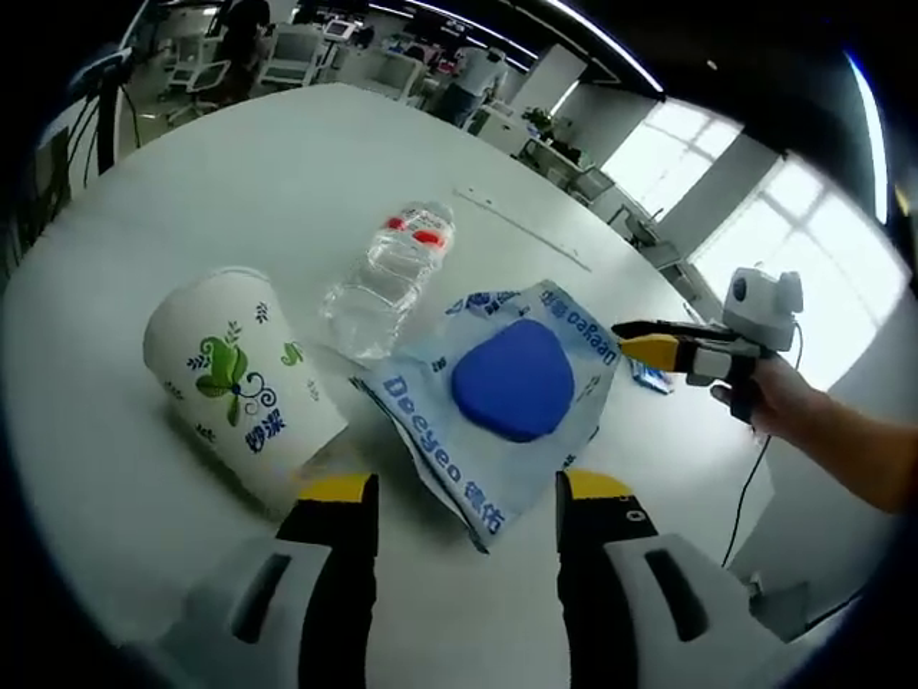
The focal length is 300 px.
more distant of the cup / the blue disc - the blue disc
direct distance the blue disc near (514, 381)–the bottle near (370, 302) - 9.8 centimetres
the blue disc physical width - 7.2 centimetres
